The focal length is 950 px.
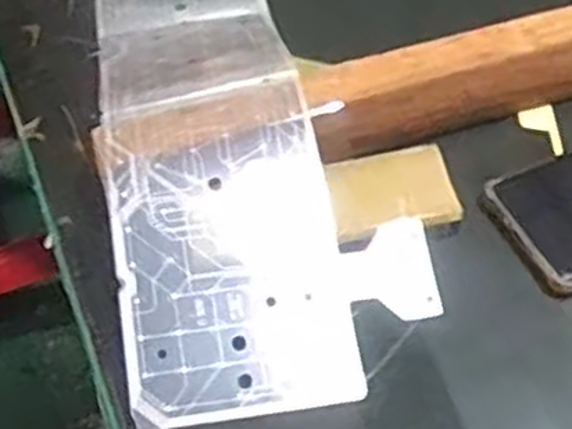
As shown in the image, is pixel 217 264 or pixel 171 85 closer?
pixel 217 264

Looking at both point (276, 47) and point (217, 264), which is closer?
point (217, 264)

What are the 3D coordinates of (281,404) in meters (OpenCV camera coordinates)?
(-0.002, 0.089, 0.446)

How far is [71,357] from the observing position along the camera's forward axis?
1335 mm

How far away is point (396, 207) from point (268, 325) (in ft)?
0.314

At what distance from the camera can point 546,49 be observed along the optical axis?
557 millimetres

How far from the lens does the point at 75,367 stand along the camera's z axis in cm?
133.6

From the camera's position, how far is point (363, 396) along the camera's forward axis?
17.72 inches

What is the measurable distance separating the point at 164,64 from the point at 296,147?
0.107 m

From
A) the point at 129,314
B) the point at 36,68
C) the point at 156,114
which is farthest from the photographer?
the point at 36,68

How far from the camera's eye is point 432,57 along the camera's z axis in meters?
0.538

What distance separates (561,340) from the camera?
471mm

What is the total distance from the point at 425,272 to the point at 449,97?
115 mm

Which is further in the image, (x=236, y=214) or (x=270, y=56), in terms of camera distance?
(x=270, y=56)

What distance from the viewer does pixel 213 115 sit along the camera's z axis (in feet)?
1.680

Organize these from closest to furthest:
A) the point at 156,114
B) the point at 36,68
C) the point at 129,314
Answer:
1. the point at 129,314
2. the point at 156,114
3. the point at 36,68

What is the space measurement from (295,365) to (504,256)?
127mm

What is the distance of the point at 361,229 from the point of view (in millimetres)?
491

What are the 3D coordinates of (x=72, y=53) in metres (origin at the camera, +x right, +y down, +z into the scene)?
(-0.135, -0.102, 0.596)

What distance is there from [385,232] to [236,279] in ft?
0.269

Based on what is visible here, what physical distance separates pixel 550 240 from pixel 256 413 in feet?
0.581

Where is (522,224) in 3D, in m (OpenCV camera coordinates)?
(0.124, 0.005, 0.502)

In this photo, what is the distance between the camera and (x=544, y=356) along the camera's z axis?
466 millimetres
